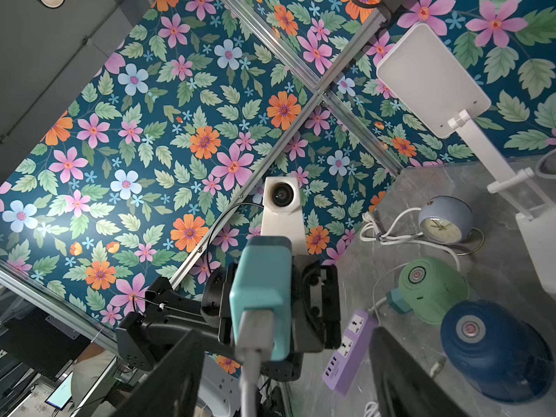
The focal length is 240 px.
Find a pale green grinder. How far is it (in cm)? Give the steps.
Position in the image: (433, 288)
Edge pixels: (410, 306), (452, 267)
Size in the image = sqrt((452 - 410)^2 + (306 - 267)^2) = 57 px
Actual size: about 7.9 cm
Depth = focal length * actual size / size in the image = 240 * 7.9 / 57 = 33.3 cm
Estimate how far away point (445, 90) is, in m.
0.310
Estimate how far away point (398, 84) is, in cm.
31.7
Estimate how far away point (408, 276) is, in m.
0.381
